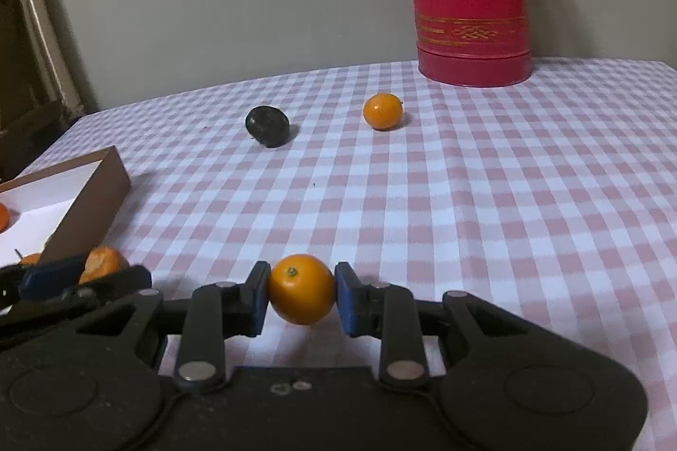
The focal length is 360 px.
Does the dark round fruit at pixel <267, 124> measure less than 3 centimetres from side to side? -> no
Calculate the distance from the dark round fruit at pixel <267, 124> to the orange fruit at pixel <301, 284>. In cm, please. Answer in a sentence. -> The distance is about 21.3 centimetres.
